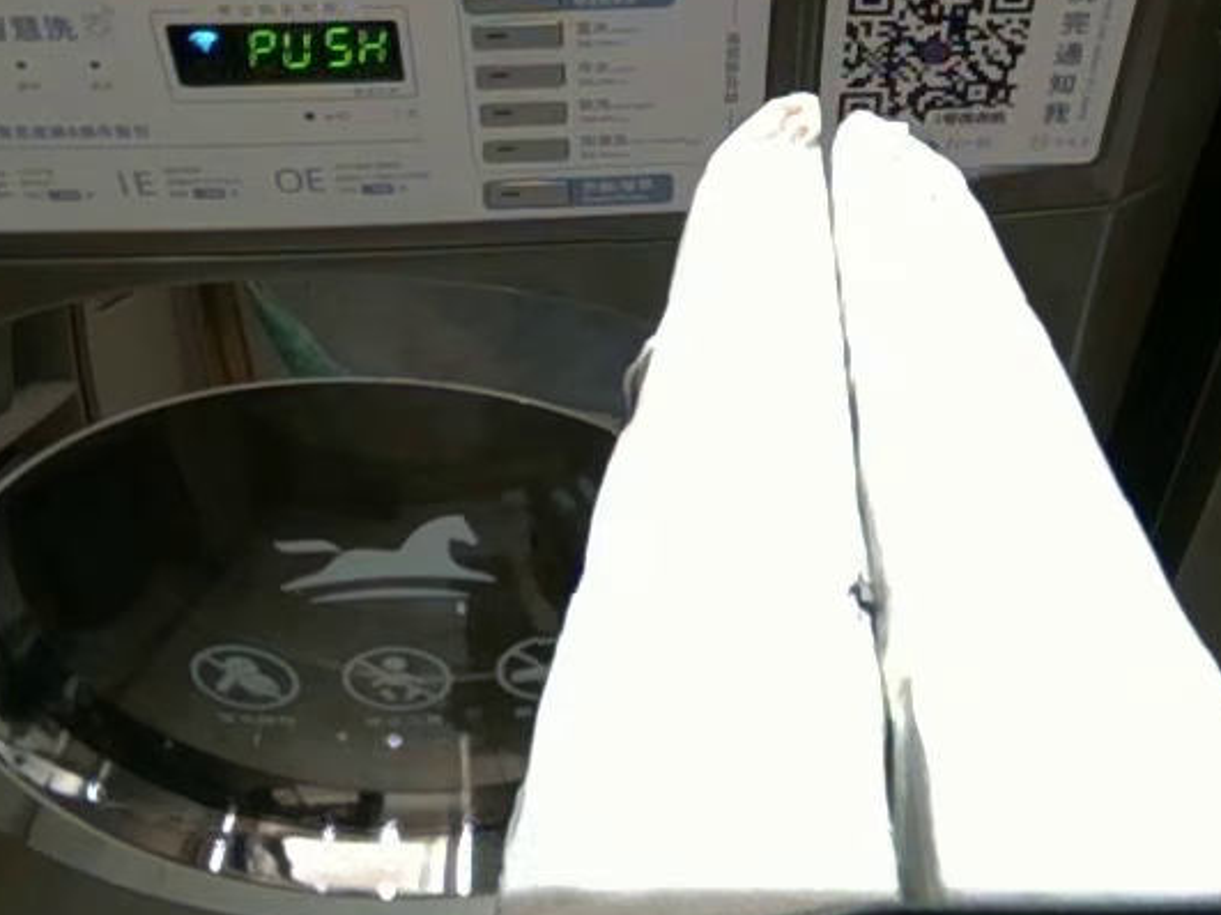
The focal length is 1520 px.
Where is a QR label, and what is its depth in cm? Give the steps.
Pixel: (973, 56)
Edges: (819, 68), (1120, 64)
Apparent size = √((1120 − 819)² + (68 − 64)²) = 301 px
Physical size ≈ 10.2 cm
Depth = focal length × physical size ÷ apparent size = 1520 × 10.2 ÷ 301 = 51.5 cm
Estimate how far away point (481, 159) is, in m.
0.507
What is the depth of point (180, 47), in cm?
46.9
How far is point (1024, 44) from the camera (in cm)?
50.3
